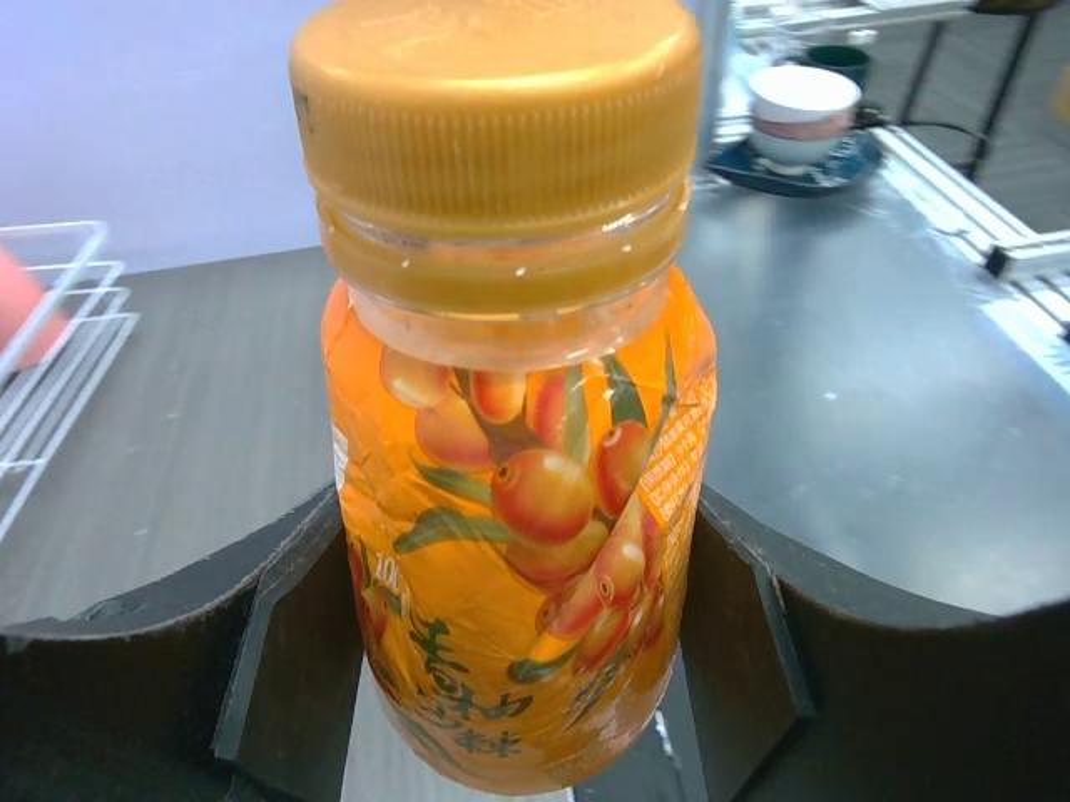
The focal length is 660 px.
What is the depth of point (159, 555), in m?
0.481
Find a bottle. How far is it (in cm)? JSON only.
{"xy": [499, 146], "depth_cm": 5.7}
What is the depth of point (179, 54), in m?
0.632
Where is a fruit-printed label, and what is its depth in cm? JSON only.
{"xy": [519, 505], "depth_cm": 7.8}
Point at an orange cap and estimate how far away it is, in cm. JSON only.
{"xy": [462, 121], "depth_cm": 5.6}
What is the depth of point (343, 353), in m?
0.082
